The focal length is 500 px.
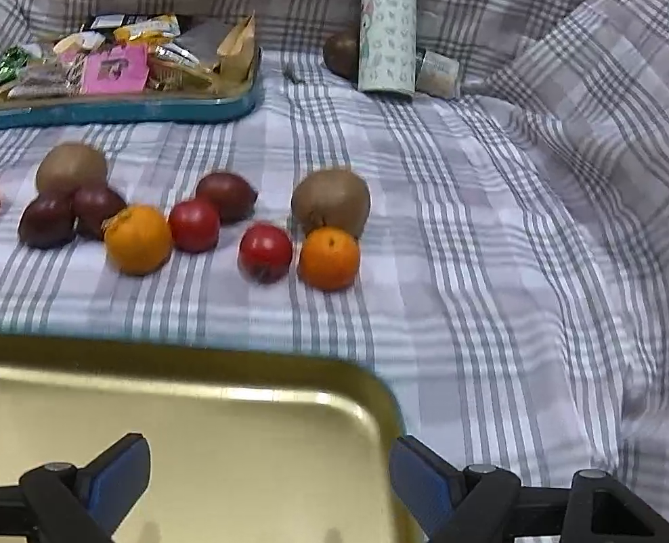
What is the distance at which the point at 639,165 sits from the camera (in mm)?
348

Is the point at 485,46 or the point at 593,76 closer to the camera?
the point at 593,76

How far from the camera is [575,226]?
39.5 cm

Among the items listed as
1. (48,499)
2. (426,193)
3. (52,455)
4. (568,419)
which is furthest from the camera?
(426,193)

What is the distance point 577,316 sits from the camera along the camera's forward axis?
0.347 m

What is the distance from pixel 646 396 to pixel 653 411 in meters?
0.013

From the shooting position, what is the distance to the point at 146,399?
0.266 metres

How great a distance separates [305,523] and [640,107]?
433 mm

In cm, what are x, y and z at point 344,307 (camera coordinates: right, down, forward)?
(0.6, 2.2, 31.8)

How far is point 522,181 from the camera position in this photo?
464mm

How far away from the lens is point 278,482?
0.247 metres

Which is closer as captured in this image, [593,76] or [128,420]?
[128,420]

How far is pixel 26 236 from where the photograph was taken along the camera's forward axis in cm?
30.2

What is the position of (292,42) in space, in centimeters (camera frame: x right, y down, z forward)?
(-4.7, -29.7, 60.8)

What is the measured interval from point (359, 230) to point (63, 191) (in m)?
0.213

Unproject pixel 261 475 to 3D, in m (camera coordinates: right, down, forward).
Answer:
(-0.037, 0.107, 0.248)

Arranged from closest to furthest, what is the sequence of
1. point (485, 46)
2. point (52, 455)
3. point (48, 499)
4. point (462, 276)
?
point (48, 499), point (52, 455), point (462, 276), point (485, 46)

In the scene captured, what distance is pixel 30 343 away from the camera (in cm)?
25.8

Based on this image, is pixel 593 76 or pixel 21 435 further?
pixel 593 76

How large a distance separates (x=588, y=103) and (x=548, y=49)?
0.268 ft

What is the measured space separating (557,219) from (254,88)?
0.305 metres

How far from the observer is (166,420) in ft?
0.853

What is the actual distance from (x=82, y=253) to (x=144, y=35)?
1.111 feet
